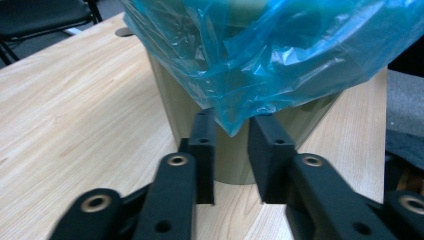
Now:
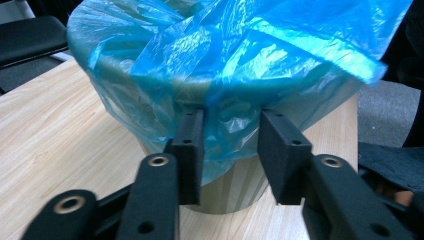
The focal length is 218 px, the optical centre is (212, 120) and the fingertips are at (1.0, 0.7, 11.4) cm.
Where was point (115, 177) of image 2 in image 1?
[133, 142]
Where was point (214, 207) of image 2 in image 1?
[234, 175]
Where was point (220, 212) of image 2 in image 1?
[239, 183]
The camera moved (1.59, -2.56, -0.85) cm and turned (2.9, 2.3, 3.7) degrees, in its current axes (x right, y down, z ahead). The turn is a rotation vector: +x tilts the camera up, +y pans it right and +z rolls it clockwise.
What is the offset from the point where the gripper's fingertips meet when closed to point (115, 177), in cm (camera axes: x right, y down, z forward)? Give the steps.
Match in image 1: (133, 142)
Lens distortion: small
Without the rotation = (133, 142) rotated by (-2.9, -2.3, -3.7) degrees = (124, 159)
Shift in y = 159 − 177 = -18 px
Pixels from centre = 159 − 120 = 39 px
Depth = (focal length × move down − pixels from centre × move ahead) ÷ shift = (218 × (-2.56) − 39 × (-0.85)) ÷ (-18) = (-558.08 − (-33.15)) ÷ (-18) = -524.93 ÷ (-18) = 29.2 cm
Right of the camera = (x − centre x) × depth ÷ focal length = (115 − 212) × 29.2 ÷ 218 = -13.0 cm
Down from the camera = (y − centre y) × depth ÷ focal length = (177 − 120) × 29.2 ÷ 218 = 7.6 cm
Offset = (right, down, depth) − fingertips = (-13.0, 7.6, 29.2) − (1.0, 0.7, 11.4) = (-14.0, 6.9, 17.8) cm
Would closing now pinch that exact spot? no
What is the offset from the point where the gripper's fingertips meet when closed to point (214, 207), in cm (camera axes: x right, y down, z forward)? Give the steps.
Match in image 1: (234, 175)
Lens distortion: small
Without the rotation = (234, 175) rotated by (-2.9, -2.3, -3.7) degrees = (229, 185)
Shift in y = 185 − 207 = -22 px
Pixels from centre = 185 − 120 = 65 px
Depth = (focal length × move down − pixels from centre × move ahead) ÷ shift = (218 × (-2.56) − 65 × (-0.85)) ÷ (-22) = (-558.08 − (-55.25)) ÷ (-22) = -502.83 ÷ (-22) = 22.9 cm
Right of the camera = (x − centre x) × depth ÷ focal length = (214 − 212) × 22.9 ÷ 218 = 0.2 cm
Down from the camera = (y − centre y) × depth ÷ focal length = (207 − 120) × 22.9 ÷ 218 = 9.1 cm
Offset = (right, down, depth) − fingertips = (0.2, 9.1, 22.9) − (1.0, 0.7, 11.4) = (-0.8, 8.4, 11.5) cm
Would closing now pinch that exact spot? no
